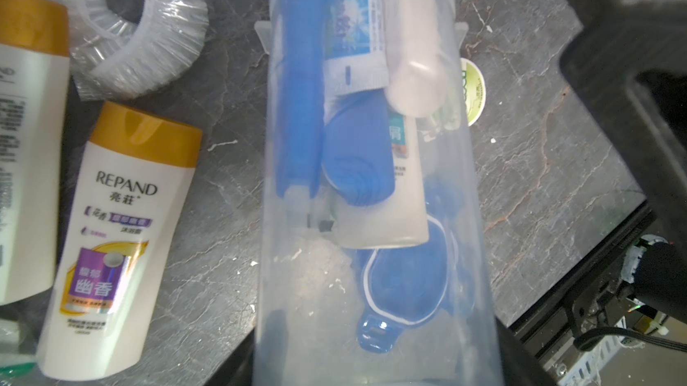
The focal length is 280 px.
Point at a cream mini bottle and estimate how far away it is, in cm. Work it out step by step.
Location: (143, 149)
Edges: (75, 380), (152, 115)
Size in pixels = √((152 - 75)² + (380 - 115)²) = 276 px
Physical size ≈ 11.8 cm
Distance = focal length · physical size / size in pixels = 280 · 11.8 / 276 = 12.0 cm
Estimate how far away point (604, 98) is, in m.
0.066
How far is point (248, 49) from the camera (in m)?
0.152
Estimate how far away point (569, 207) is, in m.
0.259
